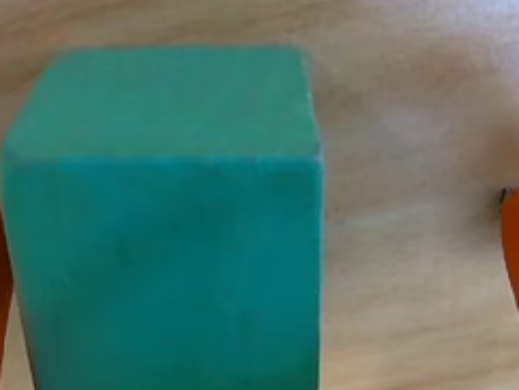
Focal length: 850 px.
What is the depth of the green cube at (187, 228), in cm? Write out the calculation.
Real size ≈ 3.9 cm
Edges: (7, 228), (322, 228)
Size in the image = 322 - 7 = 315 px
Distance = focal length · real size / size in the image = 850 · 3.9 / 315 = 10.5 cm
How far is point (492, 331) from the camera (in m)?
0.160
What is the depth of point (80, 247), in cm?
10.6
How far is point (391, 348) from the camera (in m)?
0.163
